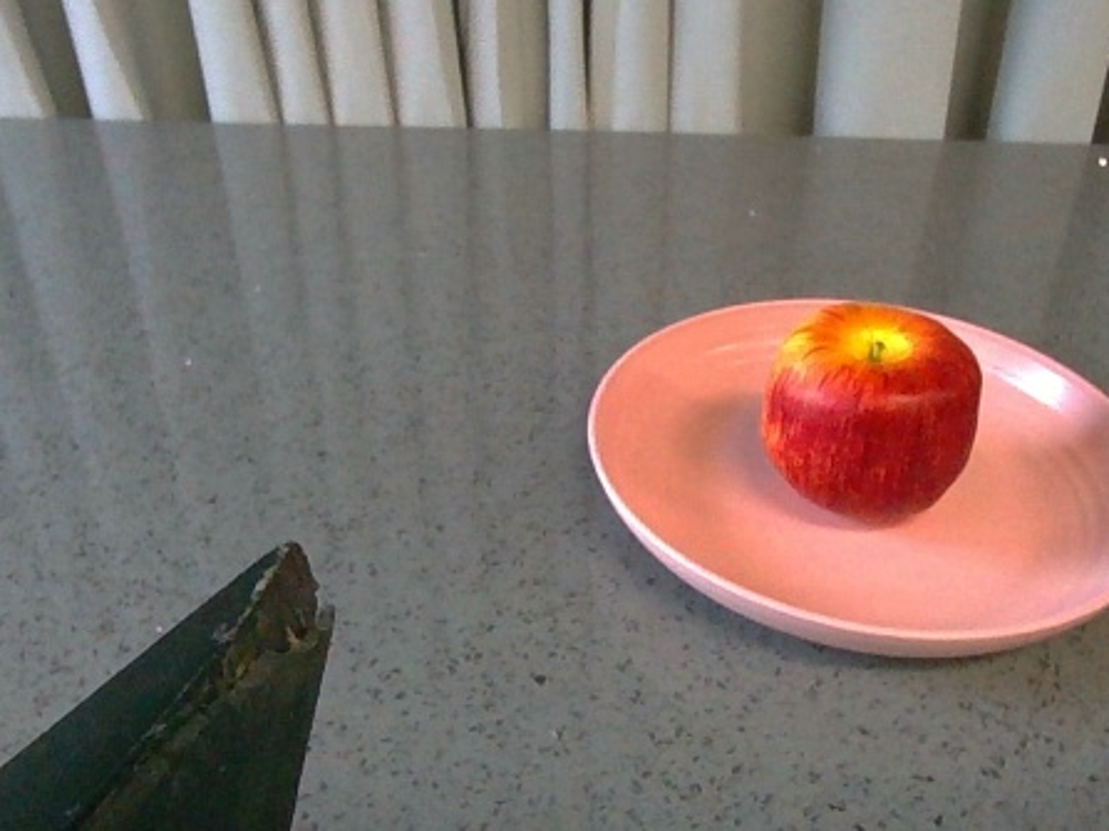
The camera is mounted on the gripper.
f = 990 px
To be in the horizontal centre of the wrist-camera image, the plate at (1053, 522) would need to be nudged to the left.
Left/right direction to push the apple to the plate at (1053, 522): right.
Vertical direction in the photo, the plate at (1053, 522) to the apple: up.
